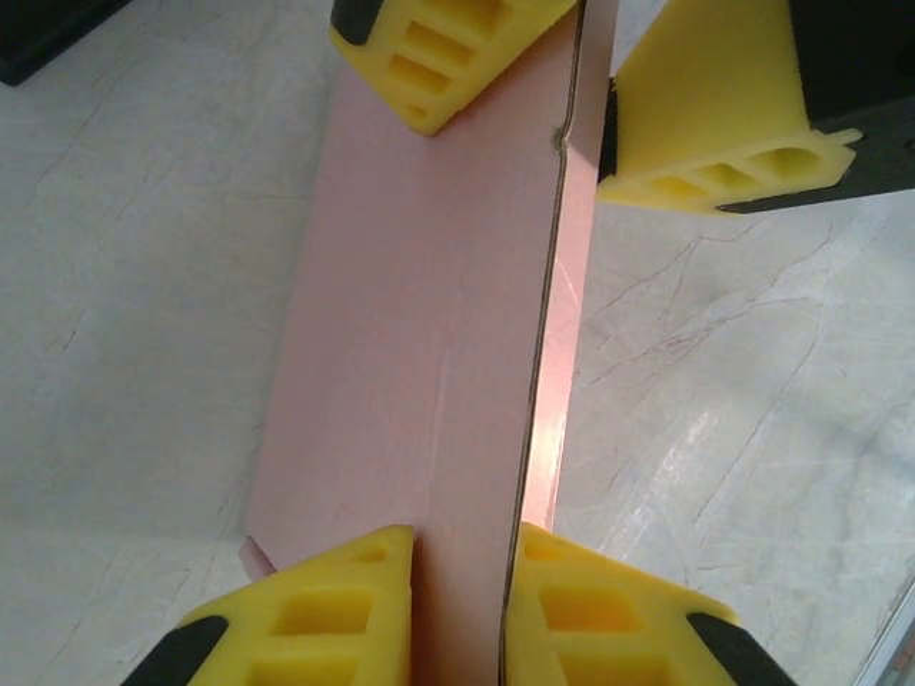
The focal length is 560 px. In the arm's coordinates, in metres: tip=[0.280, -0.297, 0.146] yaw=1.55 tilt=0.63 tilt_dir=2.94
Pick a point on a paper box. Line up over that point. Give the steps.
Paper box: at (431, 329)
Spot straight below the gripper: (454, 557)
Offset right in the picture ≈ -0.003 m
Offset up in the picture ≈ 0.040 m
Picture right, in the arm's axes = (cos(yaw), sin(yaw)) = (cos(1.55), sin(1.55)) = (0.021, 1.000)
Picture up, in the arm's axes = (-sin(yaw), cos(yaw)) = (-1.000, 0.021)
Move = offset right × picture right + offset up × picture up = -0.003 × (0.021, 1.000) + 0.040 × (-1.000, 0.021) = (-0.040, -0.002) m
Target = tip + move = (0.280, -0.297) + (-0.040, -0.002) = (0.240, -0.299) m
Length of the move = √((-0.040)² + (-0.002)²) = 0.040 m
Lined up before moving (within 0.02 m)? 0.040 ≥ 0.02, so no
